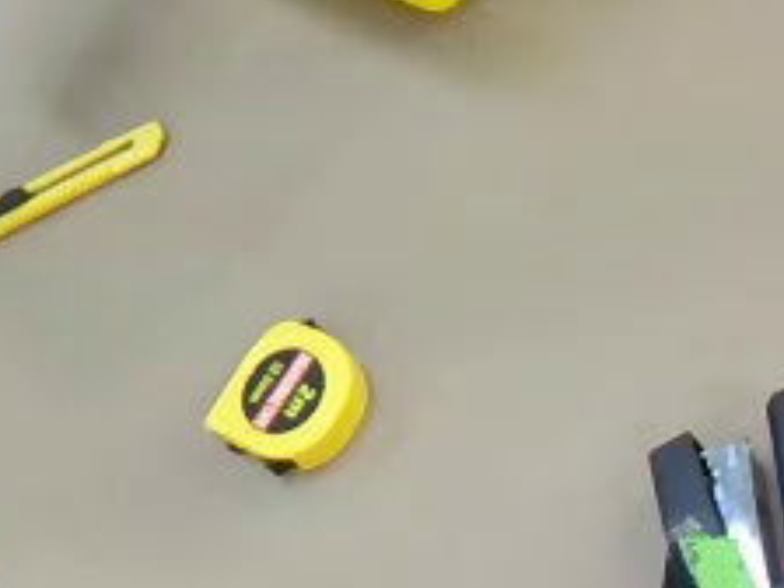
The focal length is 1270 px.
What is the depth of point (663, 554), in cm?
42.5
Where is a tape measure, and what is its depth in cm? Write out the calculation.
Position in the image: (292, 404)
Opposite edges: (259, 457), (335, 339)
Size in pixels = sqrt((335 - 259)**2 + (457 - 339)**2) = 140 px
True size ~ 5.8 cm
Depth = focal length * true size / size in pixels = 1270 * 5.8 / 140 = 52.6 cm
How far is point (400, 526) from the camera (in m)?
0.48
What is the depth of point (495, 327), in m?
0.52
